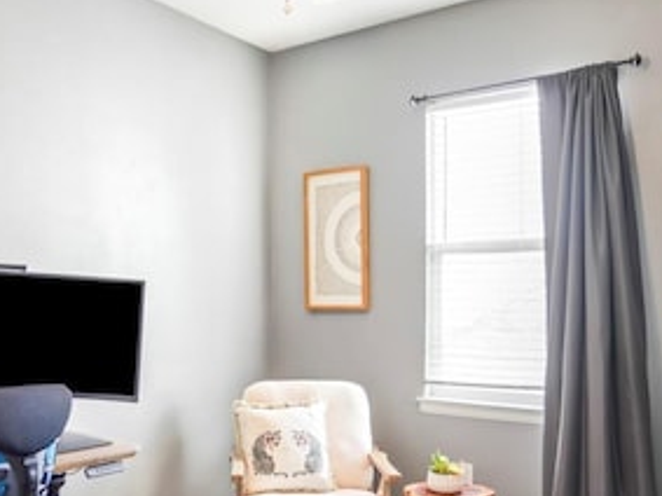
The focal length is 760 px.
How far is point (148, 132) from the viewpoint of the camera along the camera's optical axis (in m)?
3.78

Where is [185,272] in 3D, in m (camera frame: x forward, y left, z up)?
(3.97, 0.78, -0.13)

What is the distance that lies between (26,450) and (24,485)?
0.29 feet

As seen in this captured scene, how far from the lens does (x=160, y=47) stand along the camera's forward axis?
387cm

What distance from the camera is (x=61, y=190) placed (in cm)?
330

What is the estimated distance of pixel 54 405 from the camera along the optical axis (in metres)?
1.72

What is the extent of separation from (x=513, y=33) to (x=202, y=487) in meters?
2.80

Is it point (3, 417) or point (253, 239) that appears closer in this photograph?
point (3, 417)

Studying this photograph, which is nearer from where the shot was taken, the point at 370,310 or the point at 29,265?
the point at 29,265

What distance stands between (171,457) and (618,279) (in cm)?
228

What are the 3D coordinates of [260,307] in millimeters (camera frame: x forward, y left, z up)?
(4521, 431, -364)

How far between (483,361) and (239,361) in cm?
135

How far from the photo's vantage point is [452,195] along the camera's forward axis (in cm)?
406

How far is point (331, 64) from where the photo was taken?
444cm

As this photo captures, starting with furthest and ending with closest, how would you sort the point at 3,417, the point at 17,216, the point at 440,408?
the point at 440,408
the point at 17,216
the point at 3,417

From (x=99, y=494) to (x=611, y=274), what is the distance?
2499 millimetres

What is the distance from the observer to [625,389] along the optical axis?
3.37 meters

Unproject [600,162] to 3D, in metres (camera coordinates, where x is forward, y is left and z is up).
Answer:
(3.50, -1.16, 0.36)

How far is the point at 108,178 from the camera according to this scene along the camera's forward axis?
3.54 m

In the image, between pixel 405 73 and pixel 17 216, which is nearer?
pixel 17 216

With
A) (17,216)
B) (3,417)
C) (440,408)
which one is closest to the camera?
(3,417)

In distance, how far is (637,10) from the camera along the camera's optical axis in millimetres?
3578

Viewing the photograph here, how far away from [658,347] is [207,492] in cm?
233
